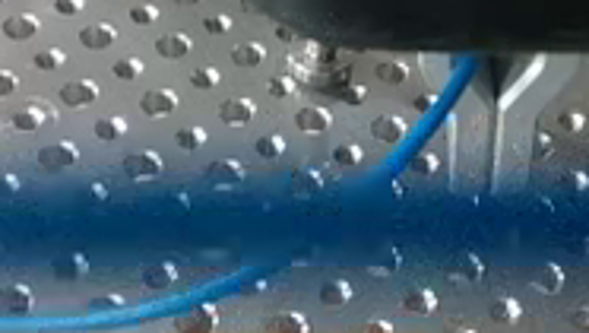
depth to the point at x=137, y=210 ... 24cm
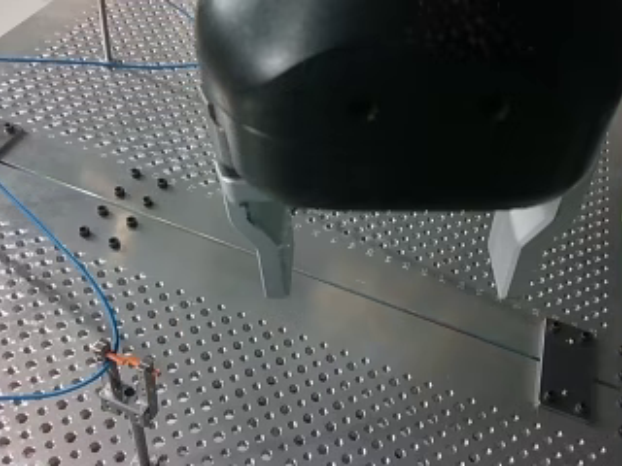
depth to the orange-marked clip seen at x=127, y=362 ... 33cm
